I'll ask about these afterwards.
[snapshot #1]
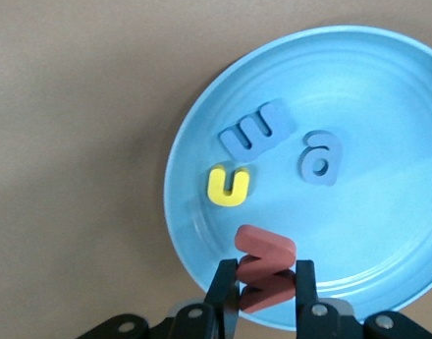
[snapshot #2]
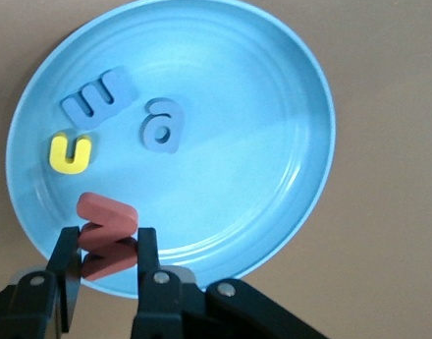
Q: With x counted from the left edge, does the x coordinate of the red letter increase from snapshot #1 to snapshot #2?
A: No.
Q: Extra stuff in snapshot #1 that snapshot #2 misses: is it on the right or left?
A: Left.
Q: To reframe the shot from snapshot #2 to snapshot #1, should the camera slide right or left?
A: Left.
